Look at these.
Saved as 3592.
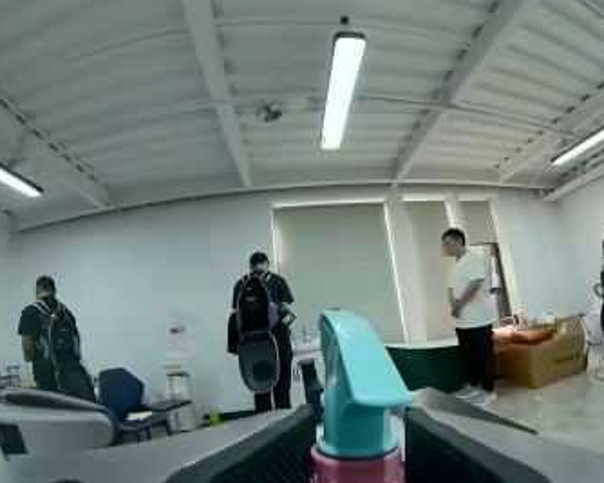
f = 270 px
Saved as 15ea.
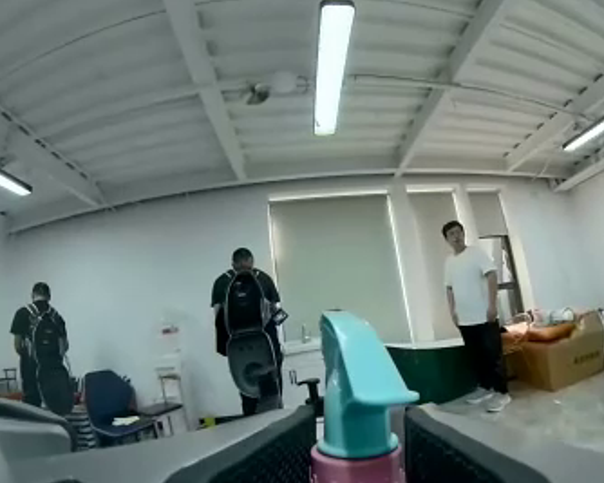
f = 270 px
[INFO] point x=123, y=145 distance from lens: 2.69 m
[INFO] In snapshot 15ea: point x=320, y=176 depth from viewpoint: 3.38 m
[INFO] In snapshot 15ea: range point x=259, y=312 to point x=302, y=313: 1.30 m
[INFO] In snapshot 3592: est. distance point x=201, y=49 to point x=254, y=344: 2.12 m
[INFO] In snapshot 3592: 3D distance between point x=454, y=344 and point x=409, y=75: 2.79 m
